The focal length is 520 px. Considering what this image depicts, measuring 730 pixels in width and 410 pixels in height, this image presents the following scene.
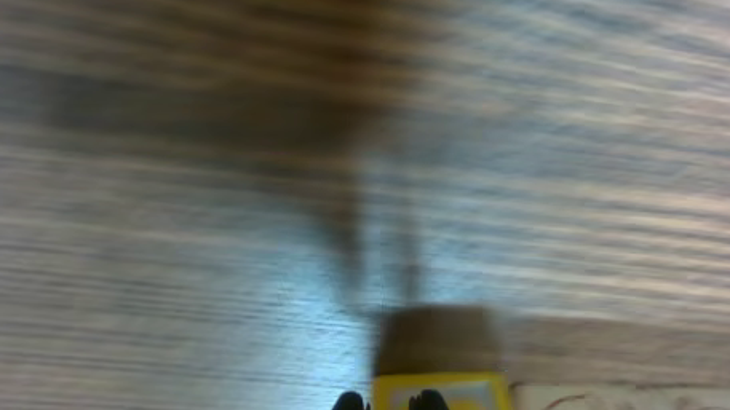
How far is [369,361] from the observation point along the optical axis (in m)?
0.11

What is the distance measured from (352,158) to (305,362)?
50mm

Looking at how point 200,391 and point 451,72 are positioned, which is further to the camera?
point 200,391

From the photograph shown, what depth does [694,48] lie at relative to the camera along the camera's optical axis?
0.259ft

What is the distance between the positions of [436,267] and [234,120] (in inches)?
1.80

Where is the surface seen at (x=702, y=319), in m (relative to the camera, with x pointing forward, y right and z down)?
(0.107, 0.072, 0.025)

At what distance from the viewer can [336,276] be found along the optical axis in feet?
0.33

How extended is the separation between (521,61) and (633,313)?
0.201 ft

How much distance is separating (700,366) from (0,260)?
0.15m

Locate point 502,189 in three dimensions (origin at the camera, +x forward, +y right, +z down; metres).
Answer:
(0.091, 0.024, -0.003)

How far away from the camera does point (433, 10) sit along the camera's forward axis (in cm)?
7.6

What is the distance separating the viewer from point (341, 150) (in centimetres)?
8.8

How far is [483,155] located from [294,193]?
33mm

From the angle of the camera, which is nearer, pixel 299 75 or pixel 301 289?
pixel 299 75

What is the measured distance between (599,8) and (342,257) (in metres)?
0.06

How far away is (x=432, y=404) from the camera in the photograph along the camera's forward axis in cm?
8.4

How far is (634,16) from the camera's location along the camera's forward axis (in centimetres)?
7.7

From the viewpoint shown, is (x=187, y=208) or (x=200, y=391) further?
(x=200, y=391)

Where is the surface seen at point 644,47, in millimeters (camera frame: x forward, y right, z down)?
(79, 43, -24)

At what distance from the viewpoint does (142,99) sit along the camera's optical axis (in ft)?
0.27

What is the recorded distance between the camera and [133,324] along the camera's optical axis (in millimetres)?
107
